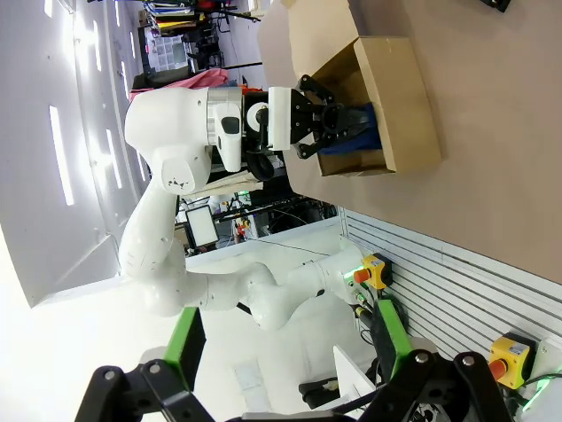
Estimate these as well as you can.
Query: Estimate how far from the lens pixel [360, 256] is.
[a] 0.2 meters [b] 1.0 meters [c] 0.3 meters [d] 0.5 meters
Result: b
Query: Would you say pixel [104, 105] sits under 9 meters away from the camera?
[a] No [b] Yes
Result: b
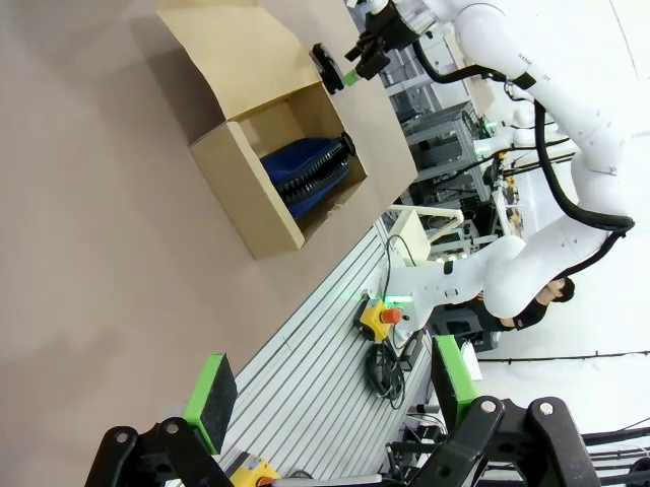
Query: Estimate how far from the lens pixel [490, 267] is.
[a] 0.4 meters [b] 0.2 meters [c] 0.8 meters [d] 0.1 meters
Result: c
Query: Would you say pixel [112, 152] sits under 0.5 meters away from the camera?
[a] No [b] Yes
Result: b
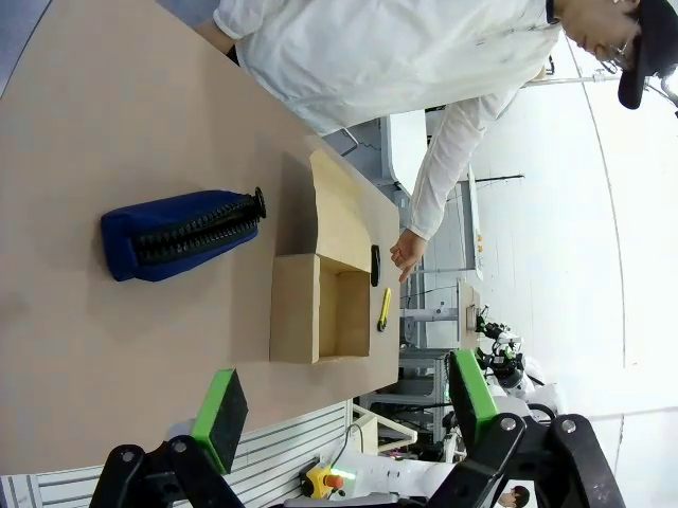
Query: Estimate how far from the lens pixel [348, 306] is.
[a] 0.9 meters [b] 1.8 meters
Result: a
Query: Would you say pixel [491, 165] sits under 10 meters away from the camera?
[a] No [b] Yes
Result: b
